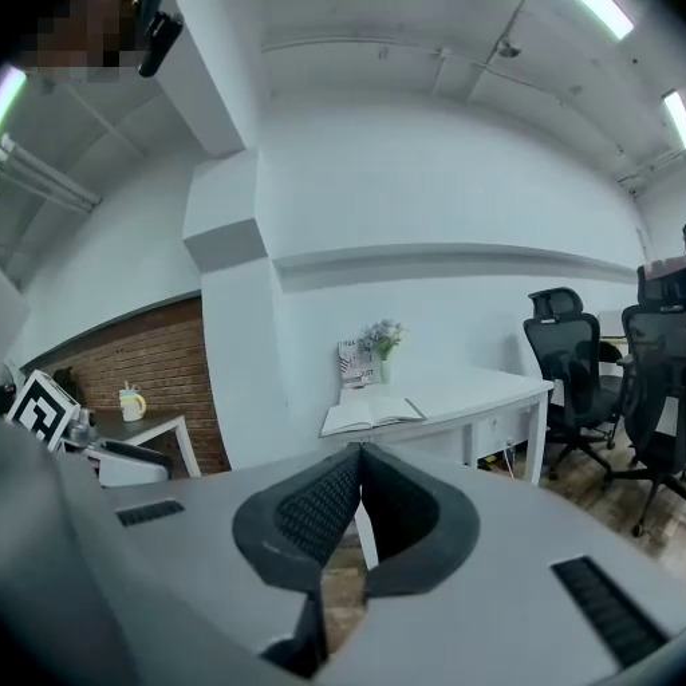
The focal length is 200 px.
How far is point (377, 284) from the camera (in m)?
1.135
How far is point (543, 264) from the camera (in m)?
1.236
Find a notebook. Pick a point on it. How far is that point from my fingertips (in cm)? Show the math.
Where the fingertips would meet: pixel (348, 438), depth ≈ 10.7 cm
Notebook: pixel (359, 416), depth ≈ 60.8 cm
Forward = object depth − fingertip depth = 60.8 − 10.7 = 50.1 cm
Right of the fingertips ≈ 0.4 cm
Down from the fingertips ≈ 17.4 cm
Straight-line distance = √(forward² + right² + down²) = √(50.1² + 0.4² + 17.4²) = 53.0 cm
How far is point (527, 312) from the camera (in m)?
1.221
